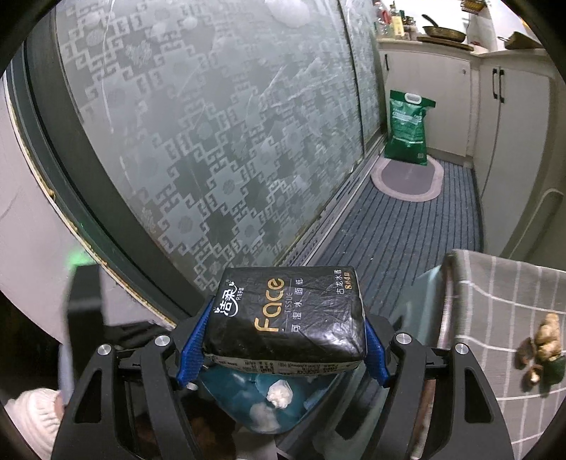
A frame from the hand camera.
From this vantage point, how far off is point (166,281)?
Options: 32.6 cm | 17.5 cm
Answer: 32.6 cm
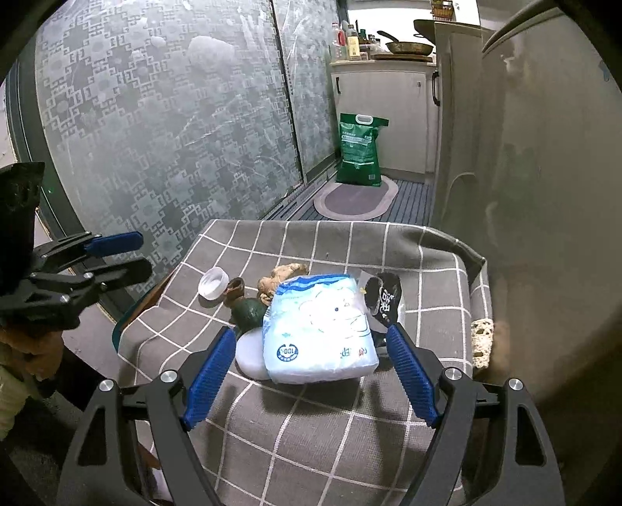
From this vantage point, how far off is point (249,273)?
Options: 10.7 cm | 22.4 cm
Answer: 22.4 cm
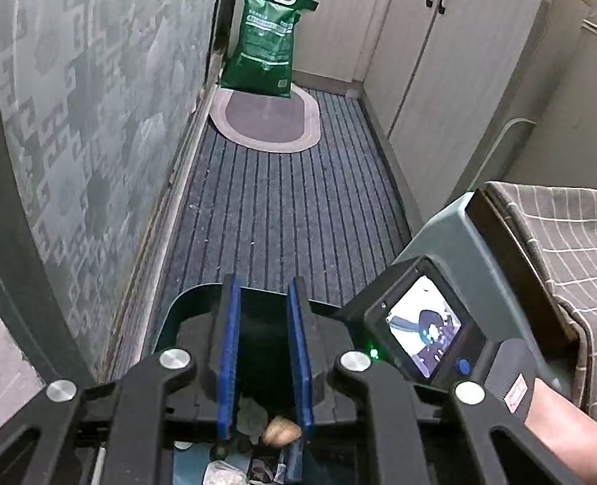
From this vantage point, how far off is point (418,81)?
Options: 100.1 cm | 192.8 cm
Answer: 100.1 cm
